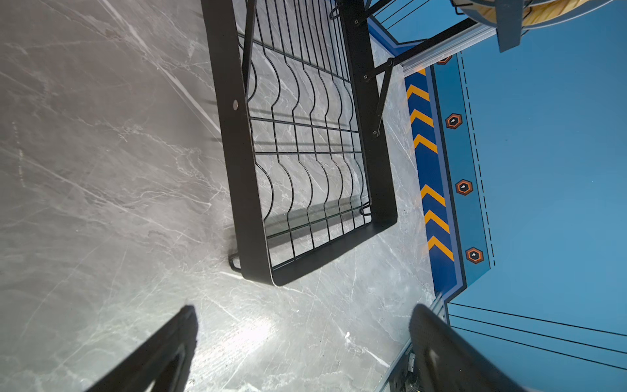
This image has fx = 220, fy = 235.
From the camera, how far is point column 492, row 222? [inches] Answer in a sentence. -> Point column 492, row 222 lies at roughly 25.0 in from the camera.
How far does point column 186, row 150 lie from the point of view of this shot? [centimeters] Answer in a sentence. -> Along the camera's viewing axis, point column 186, row 150 is 21.6 cm out.
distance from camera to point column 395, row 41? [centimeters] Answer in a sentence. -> Point column 395, row 41 sits 66.0 cm from the camera.
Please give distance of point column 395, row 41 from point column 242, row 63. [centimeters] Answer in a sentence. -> Going straight from point column 395, row 41 to point column 242, row 63 covers 65.7 cm.
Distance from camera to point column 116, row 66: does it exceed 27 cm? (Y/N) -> N
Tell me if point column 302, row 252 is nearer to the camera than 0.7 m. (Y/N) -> Y
